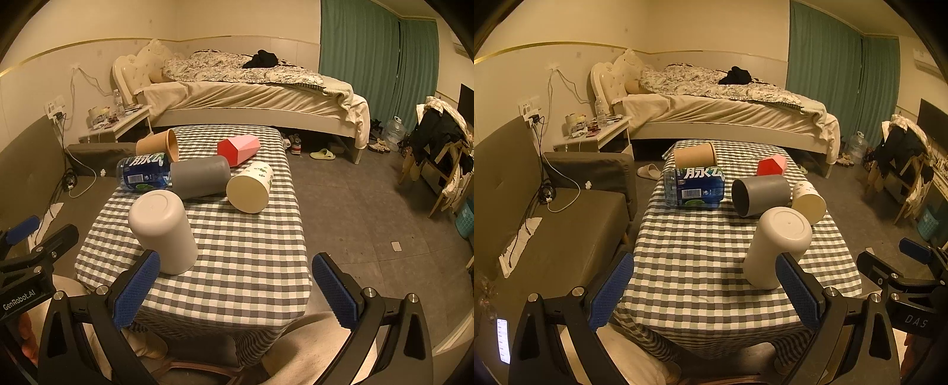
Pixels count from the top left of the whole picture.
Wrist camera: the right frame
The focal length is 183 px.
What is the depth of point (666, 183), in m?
0.313
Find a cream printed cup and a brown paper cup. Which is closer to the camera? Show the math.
Cream printed cup: at (808, 200), depth ≈ 29.2 cm
Brown paper cup: at (694, 154), depth ≈ 37.3 cm
Comparison: 29.2 < 37.3
Answer: cream printed cup
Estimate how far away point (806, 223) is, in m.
0.188
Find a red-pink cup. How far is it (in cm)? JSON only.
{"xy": [772, 164], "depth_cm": 39.1}
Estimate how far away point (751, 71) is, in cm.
209.7
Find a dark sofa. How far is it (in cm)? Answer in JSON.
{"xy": [547, 224], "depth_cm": 53.3}
